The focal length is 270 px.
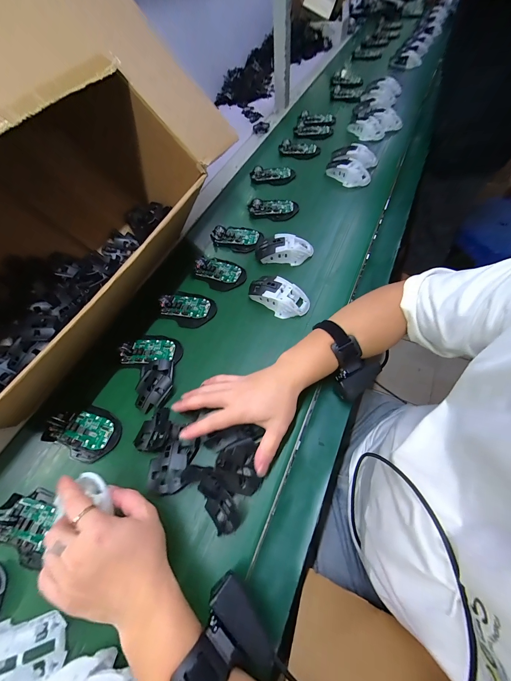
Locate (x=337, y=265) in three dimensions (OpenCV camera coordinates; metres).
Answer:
(0.171, -0.156, 0.561)

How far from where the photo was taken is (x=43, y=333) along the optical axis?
0.42m

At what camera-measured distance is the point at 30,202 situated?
488 millimetres

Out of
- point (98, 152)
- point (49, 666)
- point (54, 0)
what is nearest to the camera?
point (49, 666)

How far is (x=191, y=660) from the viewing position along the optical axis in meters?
0.22

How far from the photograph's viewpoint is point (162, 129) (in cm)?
45.2

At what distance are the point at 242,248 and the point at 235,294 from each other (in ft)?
0.42

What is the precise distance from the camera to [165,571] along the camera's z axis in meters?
0.26

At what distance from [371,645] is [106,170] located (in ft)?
2.86

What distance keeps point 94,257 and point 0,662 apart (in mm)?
555

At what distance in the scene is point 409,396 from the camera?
3.355 feet

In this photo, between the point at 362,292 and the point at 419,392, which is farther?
the point at 419,392

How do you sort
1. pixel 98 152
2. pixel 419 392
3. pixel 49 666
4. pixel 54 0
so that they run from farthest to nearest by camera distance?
pixel 419 392, pixel 98 152, pixel 54 0, pixel 49 666

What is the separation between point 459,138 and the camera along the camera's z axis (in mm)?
757

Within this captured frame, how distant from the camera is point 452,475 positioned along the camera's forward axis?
289mm

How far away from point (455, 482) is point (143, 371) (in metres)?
0.43

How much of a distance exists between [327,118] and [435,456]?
0.93m

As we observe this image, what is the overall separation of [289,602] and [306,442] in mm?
169

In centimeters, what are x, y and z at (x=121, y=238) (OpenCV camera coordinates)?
(-27.3, -20.9, 54.9)

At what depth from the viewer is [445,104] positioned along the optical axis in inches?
33.91

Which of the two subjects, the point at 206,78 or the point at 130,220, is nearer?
the point at 130,220

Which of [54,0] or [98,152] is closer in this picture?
[54,0]

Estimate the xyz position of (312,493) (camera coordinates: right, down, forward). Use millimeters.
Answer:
(73, 195, 342)
